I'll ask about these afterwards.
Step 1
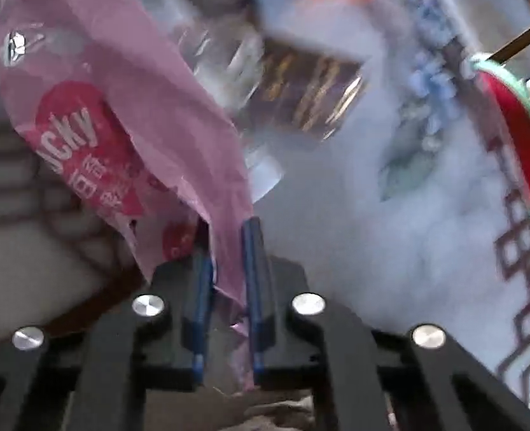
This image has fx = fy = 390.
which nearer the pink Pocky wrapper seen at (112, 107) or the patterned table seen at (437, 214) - The pink Pocky wrapper.
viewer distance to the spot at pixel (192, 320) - 8 cm.
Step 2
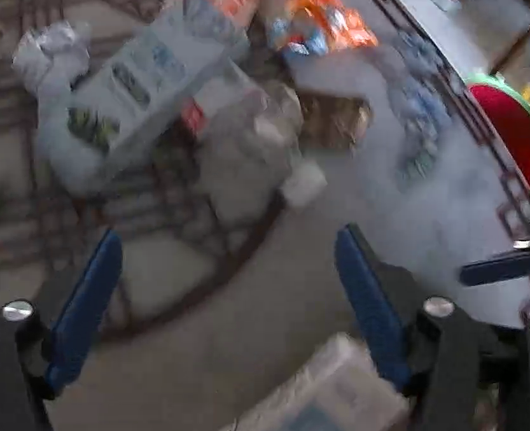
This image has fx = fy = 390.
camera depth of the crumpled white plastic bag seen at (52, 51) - 24 cm.
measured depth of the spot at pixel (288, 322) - 27 cm.
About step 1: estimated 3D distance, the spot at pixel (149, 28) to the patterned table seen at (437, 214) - 24 cm.
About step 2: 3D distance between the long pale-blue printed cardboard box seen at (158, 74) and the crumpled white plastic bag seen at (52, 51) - 10 cm.
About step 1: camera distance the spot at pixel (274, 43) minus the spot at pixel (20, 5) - 11 cm.
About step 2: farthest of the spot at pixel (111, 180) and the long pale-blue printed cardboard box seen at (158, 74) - The spot at pixel (111, 180).
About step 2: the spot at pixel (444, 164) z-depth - 36 cm.
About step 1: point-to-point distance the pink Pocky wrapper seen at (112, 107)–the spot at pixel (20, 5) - 4 cm.
